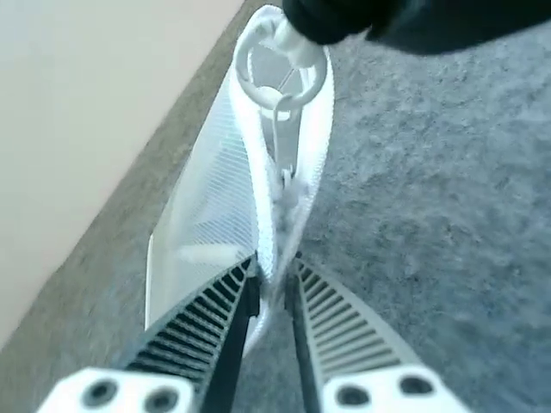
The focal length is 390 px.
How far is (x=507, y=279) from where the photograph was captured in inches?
6.33

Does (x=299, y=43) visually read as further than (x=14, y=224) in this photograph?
No

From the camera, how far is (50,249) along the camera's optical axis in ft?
1.516

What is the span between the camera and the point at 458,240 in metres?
0.180

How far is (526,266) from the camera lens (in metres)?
0.159

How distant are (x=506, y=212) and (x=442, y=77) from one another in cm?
9.3

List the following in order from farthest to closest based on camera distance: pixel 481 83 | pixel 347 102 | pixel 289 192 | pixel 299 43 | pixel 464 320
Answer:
1. pixel 347 102
2. pixel 481 83
3. pixel 464 320
4. pixel 289 192
5. pixel 299 43

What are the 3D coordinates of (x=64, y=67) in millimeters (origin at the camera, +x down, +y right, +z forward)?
(-141, -218, 402)

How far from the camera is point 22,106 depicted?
1.292ft

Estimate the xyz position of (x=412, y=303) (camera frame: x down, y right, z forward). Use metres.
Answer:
(0.045, 0.063, 0.180)

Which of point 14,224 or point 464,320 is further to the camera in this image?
point 14,224

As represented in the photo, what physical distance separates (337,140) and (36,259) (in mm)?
395

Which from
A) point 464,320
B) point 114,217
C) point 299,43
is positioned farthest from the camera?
point 114,217

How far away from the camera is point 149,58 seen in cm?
44.2

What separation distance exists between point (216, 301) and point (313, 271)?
0.105 ft

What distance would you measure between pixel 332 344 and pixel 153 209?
303 millimetres

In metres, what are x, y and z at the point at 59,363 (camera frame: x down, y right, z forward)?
(0.138, -0.188, 0.340)

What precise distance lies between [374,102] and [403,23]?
176 millimetres

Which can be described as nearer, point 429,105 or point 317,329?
point 317,329

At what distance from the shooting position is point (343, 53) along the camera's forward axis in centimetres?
29.1

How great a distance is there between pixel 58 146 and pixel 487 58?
413mm

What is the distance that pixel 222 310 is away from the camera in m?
0.101

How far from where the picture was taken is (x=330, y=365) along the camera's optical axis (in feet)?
0.272
